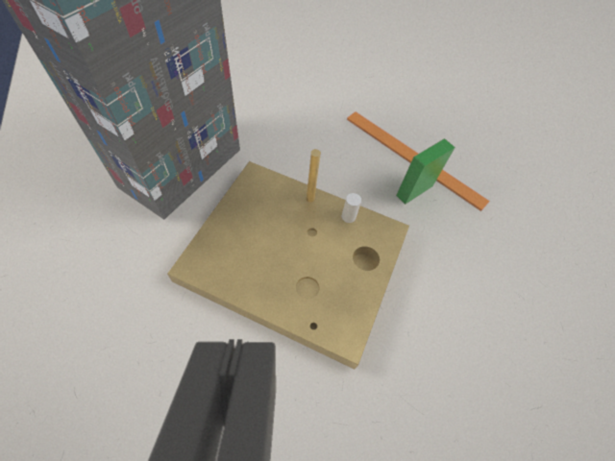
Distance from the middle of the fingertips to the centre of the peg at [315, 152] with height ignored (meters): 0.191 m
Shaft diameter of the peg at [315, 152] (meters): 0.008 m
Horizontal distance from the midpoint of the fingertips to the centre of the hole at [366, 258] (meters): 0.152 m
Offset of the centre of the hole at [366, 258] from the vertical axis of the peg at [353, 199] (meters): 0.046 m
